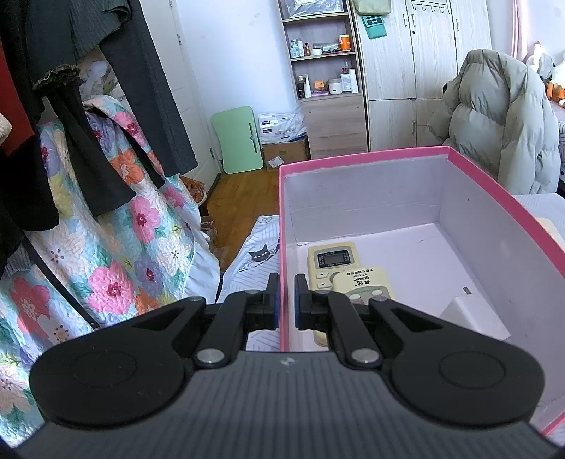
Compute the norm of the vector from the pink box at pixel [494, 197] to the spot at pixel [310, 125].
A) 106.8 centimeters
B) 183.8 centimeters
B
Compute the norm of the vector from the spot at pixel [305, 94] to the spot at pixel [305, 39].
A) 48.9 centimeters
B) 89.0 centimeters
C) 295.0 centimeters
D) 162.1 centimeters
A
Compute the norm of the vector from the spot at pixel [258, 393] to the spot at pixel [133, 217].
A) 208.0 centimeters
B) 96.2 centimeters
B
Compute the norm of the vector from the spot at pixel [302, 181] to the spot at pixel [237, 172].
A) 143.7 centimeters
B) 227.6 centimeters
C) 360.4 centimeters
B
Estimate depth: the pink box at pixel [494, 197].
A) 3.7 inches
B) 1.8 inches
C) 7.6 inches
C
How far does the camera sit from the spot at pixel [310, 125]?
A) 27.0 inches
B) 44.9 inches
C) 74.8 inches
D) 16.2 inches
C
